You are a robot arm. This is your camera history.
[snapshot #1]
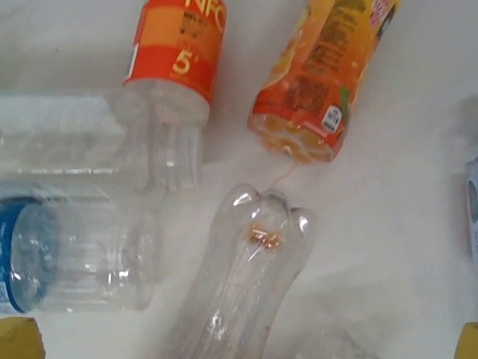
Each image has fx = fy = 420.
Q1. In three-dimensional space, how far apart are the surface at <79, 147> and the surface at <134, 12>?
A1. 6.1 inches.

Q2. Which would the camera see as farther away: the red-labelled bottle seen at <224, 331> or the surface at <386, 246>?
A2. The surface at <386, 246>.

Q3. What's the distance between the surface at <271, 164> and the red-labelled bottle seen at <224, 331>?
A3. 4.8 inches.

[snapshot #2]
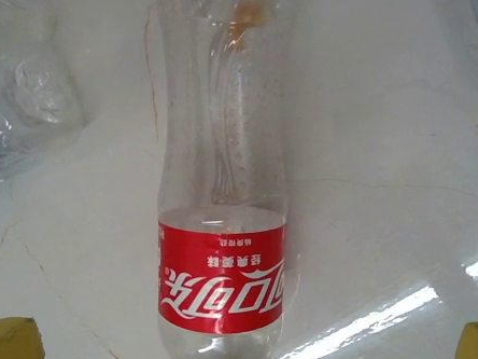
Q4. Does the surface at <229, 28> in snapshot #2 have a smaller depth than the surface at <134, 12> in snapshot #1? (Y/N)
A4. Y.

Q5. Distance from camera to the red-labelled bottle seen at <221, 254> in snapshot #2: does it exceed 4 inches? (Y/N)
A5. Y.

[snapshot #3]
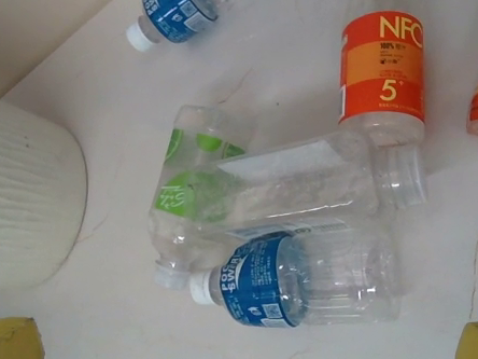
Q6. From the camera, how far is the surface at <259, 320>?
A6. 11.9 inches.

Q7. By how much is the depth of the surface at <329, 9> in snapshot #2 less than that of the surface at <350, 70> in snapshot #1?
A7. 1.9 inches.

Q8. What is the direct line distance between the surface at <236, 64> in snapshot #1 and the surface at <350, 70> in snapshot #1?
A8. 3.8 inches.

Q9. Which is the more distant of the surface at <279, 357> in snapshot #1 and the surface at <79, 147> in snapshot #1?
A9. The surface at <279, 357> in snapshot #1.

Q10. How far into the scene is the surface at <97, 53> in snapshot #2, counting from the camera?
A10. 9.8 inches.

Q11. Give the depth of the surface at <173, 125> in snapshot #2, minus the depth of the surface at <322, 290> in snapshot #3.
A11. -2.0 inches.

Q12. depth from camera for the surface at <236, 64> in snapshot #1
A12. 12.7 inches.

